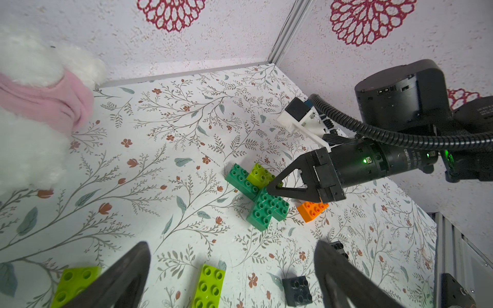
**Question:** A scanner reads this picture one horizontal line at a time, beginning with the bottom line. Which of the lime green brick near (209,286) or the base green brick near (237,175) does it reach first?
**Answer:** The lime green brick.

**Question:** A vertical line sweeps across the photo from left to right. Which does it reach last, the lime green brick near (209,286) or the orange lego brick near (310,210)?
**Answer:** The orange lego brick.

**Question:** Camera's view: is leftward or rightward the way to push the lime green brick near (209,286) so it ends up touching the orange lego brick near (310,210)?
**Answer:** Rightward.

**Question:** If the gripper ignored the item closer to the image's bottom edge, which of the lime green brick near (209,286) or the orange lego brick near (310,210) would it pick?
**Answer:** The orange lego brick.

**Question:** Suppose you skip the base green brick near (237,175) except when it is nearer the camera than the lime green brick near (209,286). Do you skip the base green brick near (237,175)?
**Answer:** Yes.

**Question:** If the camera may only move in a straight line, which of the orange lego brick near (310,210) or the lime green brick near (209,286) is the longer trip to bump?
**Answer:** The orange lego brick.

